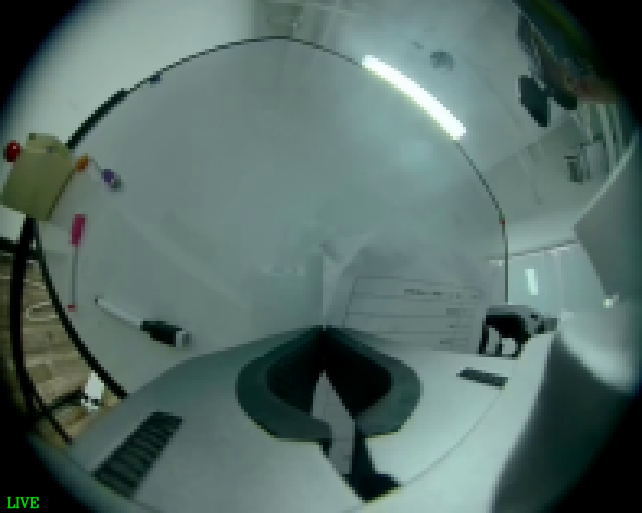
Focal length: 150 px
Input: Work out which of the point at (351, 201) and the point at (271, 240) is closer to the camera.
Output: The point at (271, 240).
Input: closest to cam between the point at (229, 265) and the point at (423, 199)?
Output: The point at (229, 265).
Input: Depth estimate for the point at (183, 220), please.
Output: 106 mm.
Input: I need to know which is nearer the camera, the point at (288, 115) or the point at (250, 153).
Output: The point at (250, 153).
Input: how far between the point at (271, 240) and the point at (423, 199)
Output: 207 mm.
